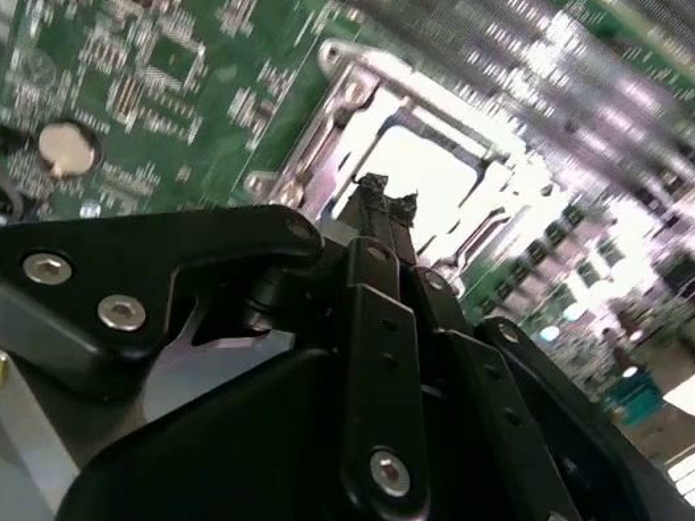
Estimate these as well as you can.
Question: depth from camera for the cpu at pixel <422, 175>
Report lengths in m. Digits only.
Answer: 0.187

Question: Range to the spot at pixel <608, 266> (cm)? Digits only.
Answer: 21.4

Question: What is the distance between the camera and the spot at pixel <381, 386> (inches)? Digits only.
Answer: 3.0

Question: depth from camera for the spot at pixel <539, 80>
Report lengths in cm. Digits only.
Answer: 17.4

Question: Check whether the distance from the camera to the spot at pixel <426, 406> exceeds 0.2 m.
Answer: no

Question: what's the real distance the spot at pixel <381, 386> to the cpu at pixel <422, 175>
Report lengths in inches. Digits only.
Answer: 4.9

